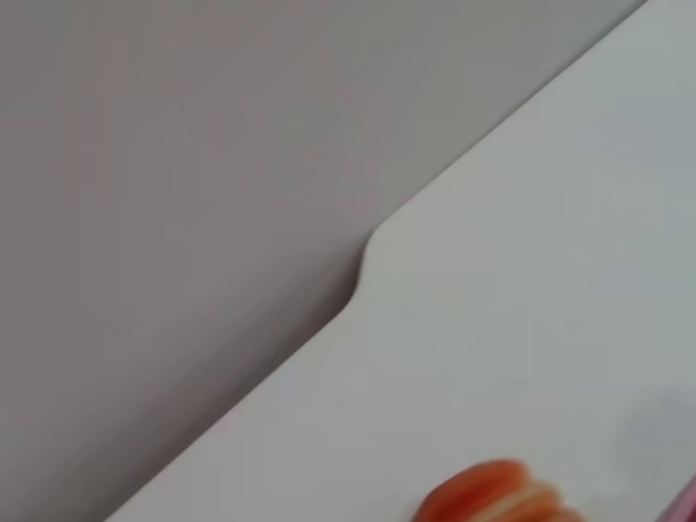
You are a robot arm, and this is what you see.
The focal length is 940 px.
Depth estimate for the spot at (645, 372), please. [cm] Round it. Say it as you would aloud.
Forty-one centimetres
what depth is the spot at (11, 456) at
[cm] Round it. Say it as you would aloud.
Thirty-five centimetres
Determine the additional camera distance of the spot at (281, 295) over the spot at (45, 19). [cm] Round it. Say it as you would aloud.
Seventeen centimetres
